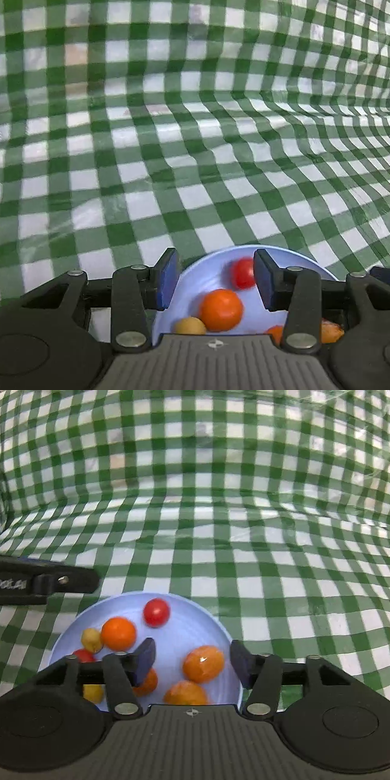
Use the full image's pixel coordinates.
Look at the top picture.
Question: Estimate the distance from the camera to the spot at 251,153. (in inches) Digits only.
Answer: 15.5

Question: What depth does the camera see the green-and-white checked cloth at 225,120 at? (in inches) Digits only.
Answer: 16.7

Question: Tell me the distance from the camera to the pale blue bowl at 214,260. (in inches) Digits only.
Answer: 10.2

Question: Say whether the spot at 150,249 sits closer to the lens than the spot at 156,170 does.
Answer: yes

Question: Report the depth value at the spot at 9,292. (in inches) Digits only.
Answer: 8.5

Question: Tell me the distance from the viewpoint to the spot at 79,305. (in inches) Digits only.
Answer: 3.0

